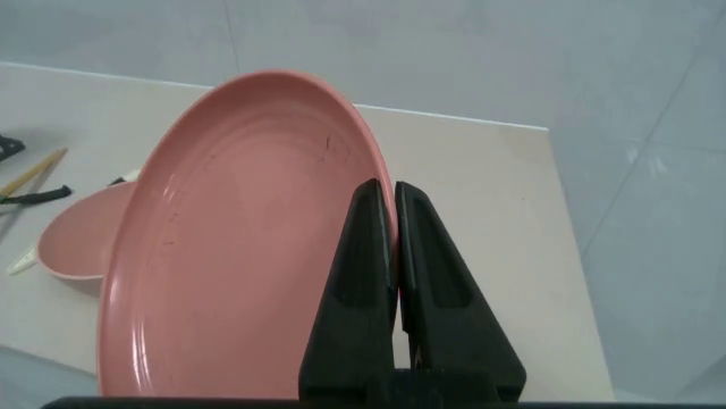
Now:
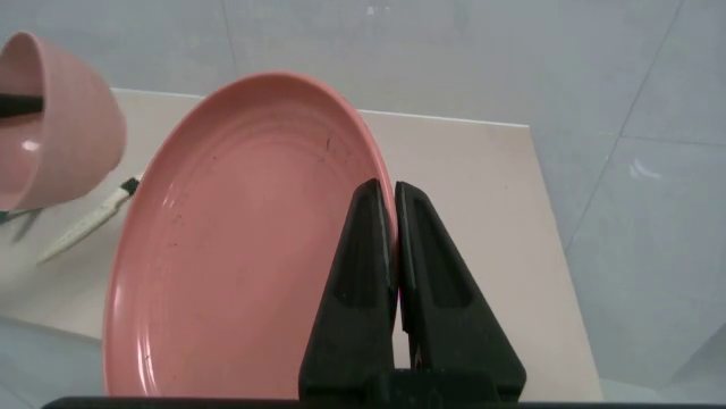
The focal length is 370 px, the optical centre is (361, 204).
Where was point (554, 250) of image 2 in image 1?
[570, 273]
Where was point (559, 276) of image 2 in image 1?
[576, 305]
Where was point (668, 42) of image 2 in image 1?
[711, 40]
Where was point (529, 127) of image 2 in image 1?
[547, 130]
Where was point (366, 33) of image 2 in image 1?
[374, 23]
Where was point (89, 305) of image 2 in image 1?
[62, 324]
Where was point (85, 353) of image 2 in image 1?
[54, 383]
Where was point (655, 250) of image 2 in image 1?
[675, 261]
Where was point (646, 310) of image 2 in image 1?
[660, 321]
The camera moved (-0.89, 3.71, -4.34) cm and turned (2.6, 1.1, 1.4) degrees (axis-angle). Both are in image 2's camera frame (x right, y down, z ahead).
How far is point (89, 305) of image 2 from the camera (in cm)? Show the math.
In image 1: (62, 324)
Lens distortion: small
Without the rotation = (62, 324) rotated by (-2.6, -1.1, -1.4) degrees = (48, 353)
Disparity in y = 353 - 305 = 48 px
Pixels from centre = 353 - 204 = 149 px
Depth = (focal length × move down - pixels from centre × move ahead) / disparity = (370 × 3.71 - 149 × (-4.34)) / 48 = (1372.7 - (-646.66)) / 48 = 2019.36 / 48 = 42.1 cm
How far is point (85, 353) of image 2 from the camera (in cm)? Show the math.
In image 1: (54, 383)
Lens distortion: small
Without the rotation = (54, 383) rotated by (-2.6, -1.1, -1.4) degrees = (39, 415)
Disparity in y = 415 - 353 = 62 px
Pixels from centre = 415 - 204 = 211 px
Depth = (focal length × move down - pixels from centre × move ahead) / disparity = (370 × 3.71 - 211 × (-4.34)) / 62 = (1372.7 - (-915.74)) / 62 = 2288.44 / 62 = 36.9 cm
